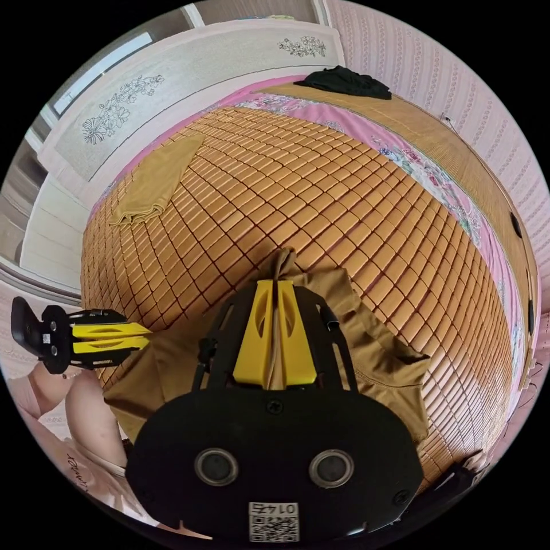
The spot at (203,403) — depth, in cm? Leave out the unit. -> 4.3
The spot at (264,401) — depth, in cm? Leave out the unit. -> 4.5
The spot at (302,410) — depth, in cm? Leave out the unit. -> 4.3
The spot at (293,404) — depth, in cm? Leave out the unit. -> 4.4
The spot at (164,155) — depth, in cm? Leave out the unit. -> 33.5
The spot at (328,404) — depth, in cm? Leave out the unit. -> 4.4
